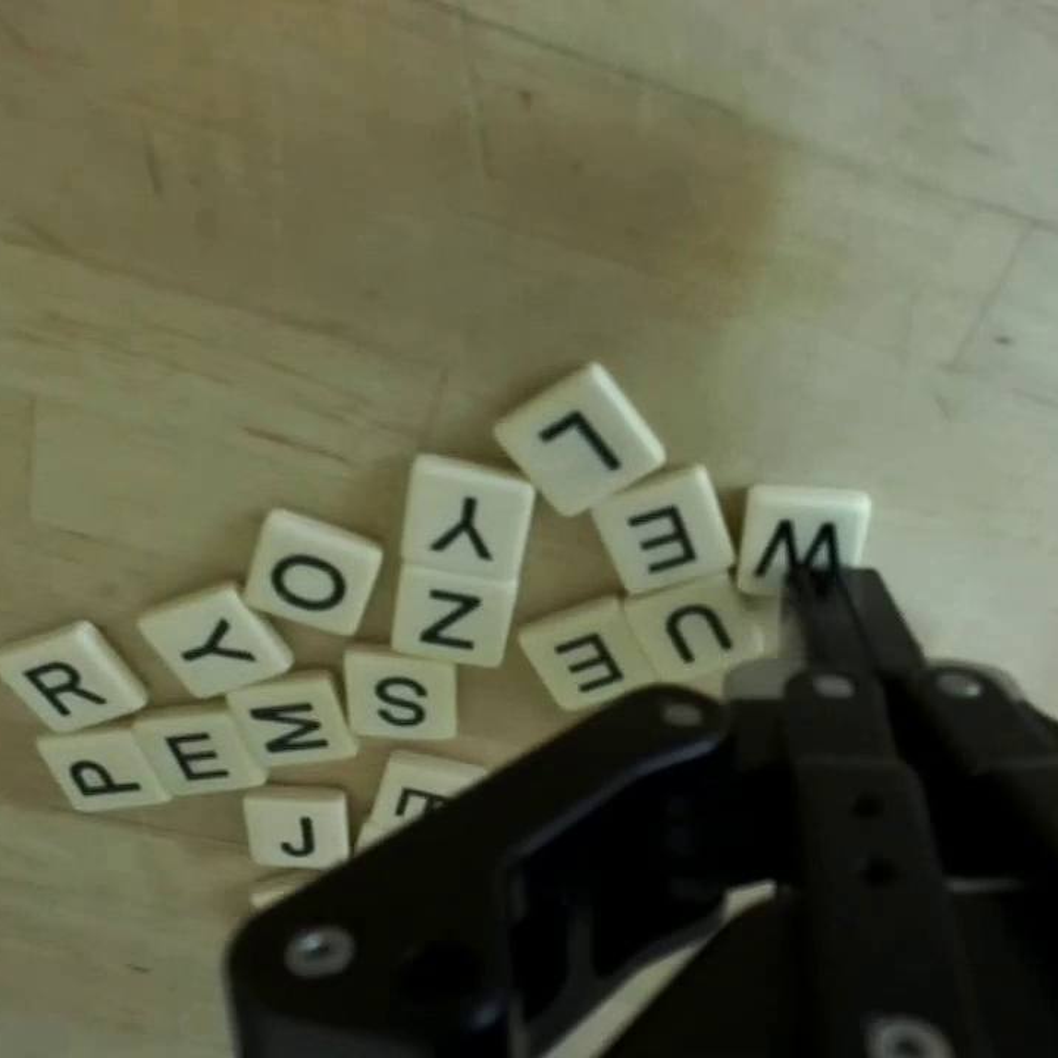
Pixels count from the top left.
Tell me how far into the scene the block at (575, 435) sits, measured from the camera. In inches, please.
6.3 in
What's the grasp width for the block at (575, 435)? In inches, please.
0.8 in
